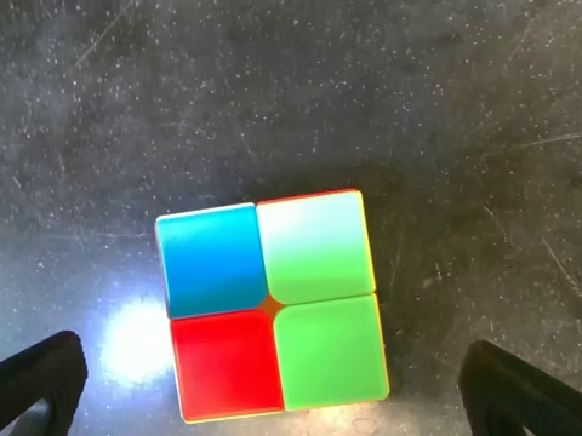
Q1. If pixels are streamed from the bottom row upward, does the colour cube at pixel x=273, y=313 arrive after the coloured cube at pixel x=209, y=237?
A1. no

Q2. If you rotated this photo by 180 degrees, would the coloured cube at pixel x=209, y=237 be the lower of the two, compared with the colour cube at pixel x=273, y=313?
A2. yes

